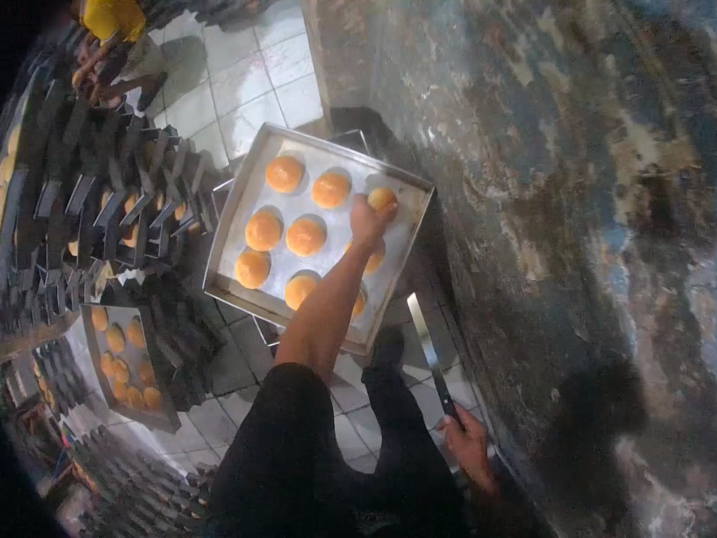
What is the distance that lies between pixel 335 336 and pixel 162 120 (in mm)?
1387

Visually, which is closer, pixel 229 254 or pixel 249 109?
pixel 229 254

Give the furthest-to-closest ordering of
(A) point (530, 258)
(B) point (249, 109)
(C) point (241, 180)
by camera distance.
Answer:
(B) point (249, 109) → (C) point (241, 180) → (A) point (530, 258)

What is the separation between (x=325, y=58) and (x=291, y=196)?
36.3 cm

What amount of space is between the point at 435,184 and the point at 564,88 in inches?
17.82

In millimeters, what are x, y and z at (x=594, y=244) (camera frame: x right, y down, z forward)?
(243, -25, 206)

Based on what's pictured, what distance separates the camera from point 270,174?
61.5 centimetres

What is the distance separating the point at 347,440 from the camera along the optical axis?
3.903ft

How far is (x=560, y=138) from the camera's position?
19.5 centimetres

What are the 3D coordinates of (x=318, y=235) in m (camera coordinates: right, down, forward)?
(-0.099, -0.082, 0.663)

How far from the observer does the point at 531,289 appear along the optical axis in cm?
38.2

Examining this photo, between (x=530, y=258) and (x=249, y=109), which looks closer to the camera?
(x=530, y=258)

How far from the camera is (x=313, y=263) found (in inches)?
27.14

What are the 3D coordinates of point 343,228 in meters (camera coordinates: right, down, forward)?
(-0.039, -0.101, 0.690)

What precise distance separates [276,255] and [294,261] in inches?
2.05

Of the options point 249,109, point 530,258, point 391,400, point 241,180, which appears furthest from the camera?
point 249,109

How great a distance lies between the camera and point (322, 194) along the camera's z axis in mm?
628

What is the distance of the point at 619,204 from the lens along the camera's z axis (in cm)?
15.4

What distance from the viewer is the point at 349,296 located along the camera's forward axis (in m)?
0.427

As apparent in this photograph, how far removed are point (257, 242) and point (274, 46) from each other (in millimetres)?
1101

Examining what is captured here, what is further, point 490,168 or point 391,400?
point 391,400

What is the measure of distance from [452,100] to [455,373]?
1192 millimetres

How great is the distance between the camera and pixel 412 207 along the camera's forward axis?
0.673 metres
